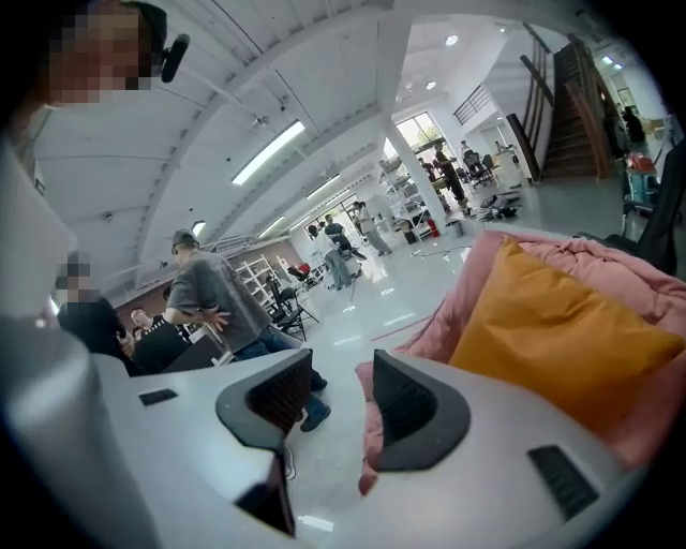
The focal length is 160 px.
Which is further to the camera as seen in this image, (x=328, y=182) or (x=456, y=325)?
(x=328, y=182)

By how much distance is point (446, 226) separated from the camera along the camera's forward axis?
8.746 ft

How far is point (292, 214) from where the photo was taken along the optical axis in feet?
15.754

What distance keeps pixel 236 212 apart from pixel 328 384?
3.935m

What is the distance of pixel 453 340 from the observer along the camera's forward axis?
449 millimetres

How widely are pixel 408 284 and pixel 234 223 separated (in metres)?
4.024

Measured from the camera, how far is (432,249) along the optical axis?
2801 mm

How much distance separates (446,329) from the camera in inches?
18.55

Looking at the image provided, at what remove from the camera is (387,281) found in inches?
107.95

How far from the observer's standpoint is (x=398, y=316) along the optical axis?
1.755 meters

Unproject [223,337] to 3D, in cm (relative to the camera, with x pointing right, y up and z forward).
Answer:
(-74.6, -41.0, 84.1)

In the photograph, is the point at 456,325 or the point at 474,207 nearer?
the point at 456,325

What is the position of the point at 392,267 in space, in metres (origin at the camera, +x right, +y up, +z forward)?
(1.009, 0.087, 3.172)

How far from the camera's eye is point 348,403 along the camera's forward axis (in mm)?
1074

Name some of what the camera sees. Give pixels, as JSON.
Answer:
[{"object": "pillow", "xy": [557, 332]}]

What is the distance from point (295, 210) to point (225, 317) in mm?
4574

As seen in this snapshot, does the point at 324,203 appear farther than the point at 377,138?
Yes

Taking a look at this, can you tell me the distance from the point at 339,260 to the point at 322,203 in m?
2.221
